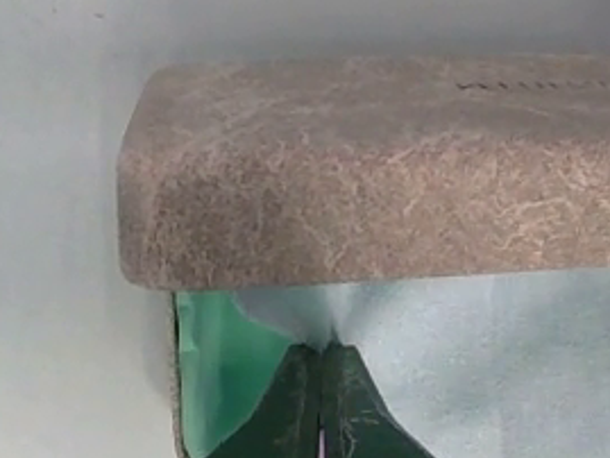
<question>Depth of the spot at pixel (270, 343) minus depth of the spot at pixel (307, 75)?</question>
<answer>2.9 cm.</answer>
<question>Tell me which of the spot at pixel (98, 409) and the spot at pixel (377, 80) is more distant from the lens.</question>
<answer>The spot at pixel (98, 409).</answer>
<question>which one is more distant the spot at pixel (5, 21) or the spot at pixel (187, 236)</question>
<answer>The spot at pixel (5, 21).</answer>
